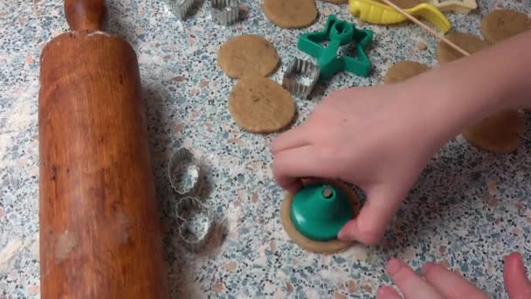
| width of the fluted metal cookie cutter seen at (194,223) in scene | 26 millimetres |
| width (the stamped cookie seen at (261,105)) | 55 millimetres |
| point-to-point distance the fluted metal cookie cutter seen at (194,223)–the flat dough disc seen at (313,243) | 92 millimetres |
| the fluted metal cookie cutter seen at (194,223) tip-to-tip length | 42 millimetres |
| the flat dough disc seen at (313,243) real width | 58 millimetres |
